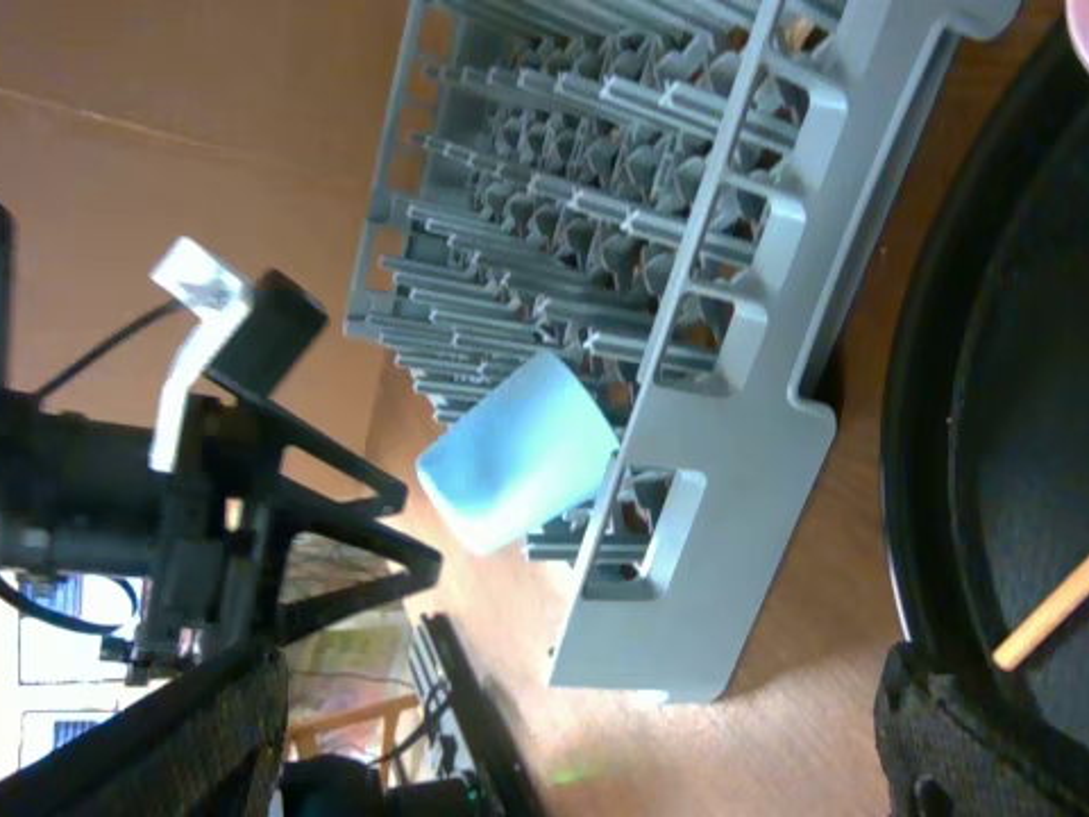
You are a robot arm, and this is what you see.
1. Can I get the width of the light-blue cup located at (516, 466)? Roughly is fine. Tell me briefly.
Just about 6 cm.
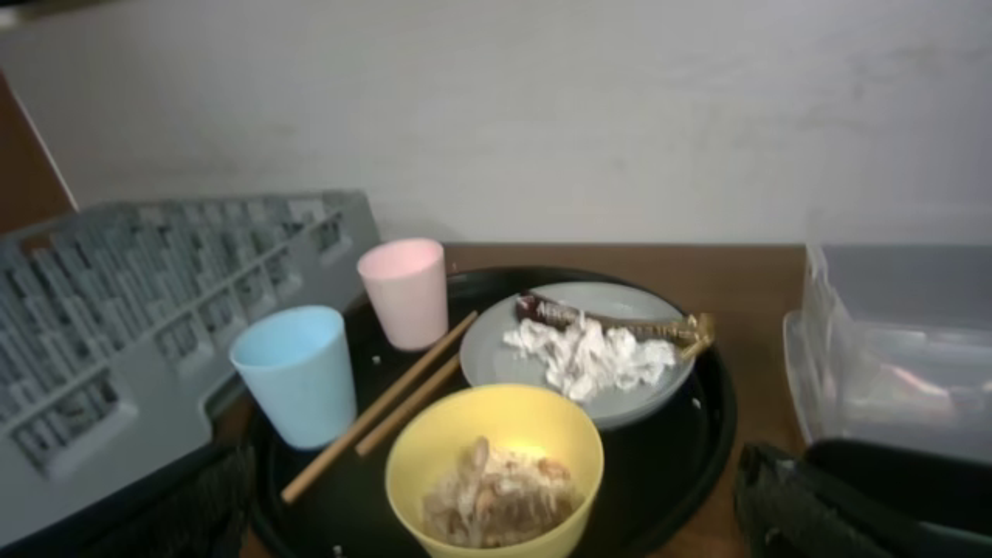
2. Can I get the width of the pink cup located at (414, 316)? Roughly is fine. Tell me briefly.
Just about 7 cm.
